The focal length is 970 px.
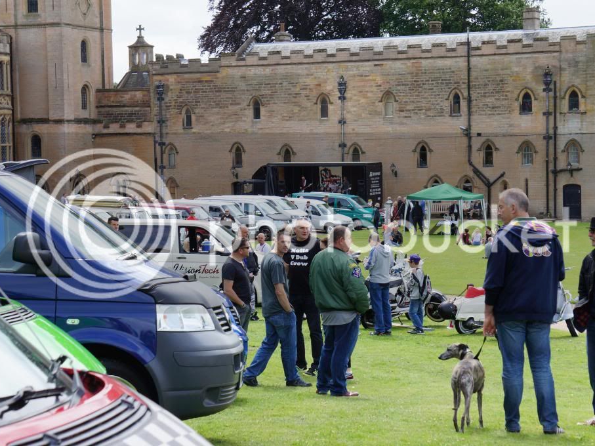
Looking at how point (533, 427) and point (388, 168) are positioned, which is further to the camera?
point (388, 168)

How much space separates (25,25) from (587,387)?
1946 inches

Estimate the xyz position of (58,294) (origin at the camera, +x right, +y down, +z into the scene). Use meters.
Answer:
(-1.63, 0.49, 6.59)

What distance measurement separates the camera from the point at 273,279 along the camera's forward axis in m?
9.75

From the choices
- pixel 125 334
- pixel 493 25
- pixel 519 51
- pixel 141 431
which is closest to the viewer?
pixel 141 431

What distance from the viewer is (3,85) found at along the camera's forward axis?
5369 centimetres

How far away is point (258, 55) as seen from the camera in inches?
2098

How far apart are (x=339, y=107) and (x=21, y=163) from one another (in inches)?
1758

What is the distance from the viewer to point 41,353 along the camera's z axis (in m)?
3.96

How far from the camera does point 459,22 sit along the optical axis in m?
61.0

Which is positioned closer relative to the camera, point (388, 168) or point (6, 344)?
point (6, 344)

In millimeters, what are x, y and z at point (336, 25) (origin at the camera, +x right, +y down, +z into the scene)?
(2492, -12736, 62201)

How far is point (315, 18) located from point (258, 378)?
53.5 metres

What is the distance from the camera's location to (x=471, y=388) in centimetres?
752

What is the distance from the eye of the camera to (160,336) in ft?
21.5

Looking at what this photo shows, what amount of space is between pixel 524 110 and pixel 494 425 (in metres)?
42.8

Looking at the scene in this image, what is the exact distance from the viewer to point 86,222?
7278mm

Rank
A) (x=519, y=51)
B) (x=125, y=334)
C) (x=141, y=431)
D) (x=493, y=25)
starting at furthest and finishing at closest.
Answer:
(x=493, y=25)
(x=519, y=51)
(x=125, y=334)
(x=141, y=431)

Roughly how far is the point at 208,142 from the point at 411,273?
3974 cm

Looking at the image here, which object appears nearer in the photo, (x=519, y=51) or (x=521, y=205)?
(x=521, y=205)

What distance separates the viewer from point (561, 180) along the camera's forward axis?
48.2 metres

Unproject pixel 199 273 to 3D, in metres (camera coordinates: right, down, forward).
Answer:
(-1.73, 0.89, 17.14)

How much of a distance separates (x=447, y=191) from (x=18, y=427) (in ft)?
114
